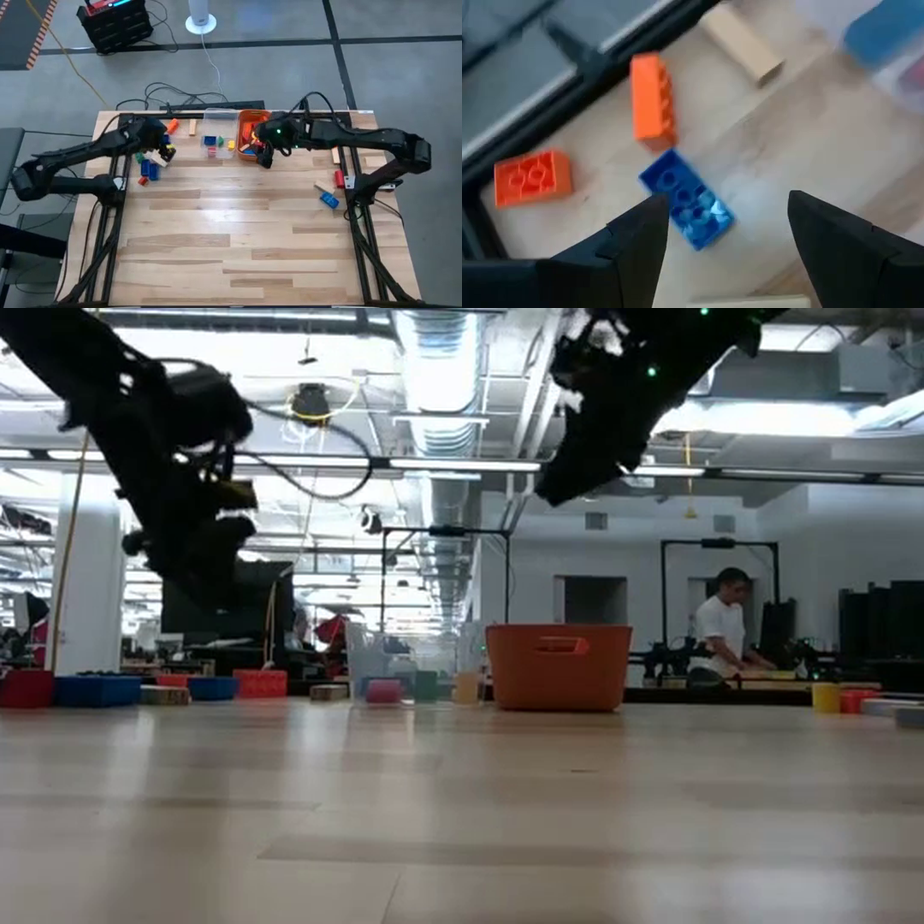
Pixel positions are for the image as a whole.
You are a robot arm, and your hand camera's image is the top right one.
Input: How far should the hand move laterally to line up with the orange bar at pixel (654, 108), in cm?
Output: 4.4 to the left
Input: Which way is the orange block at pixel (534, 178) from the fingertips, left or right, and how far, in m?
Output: 0.135 to the left
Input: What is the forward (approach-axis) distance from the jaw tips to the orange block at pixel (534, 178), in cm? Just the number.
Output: 9.0
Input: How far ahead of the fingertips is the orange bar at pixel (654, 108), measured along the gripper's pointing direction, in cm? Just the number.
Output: 9.8
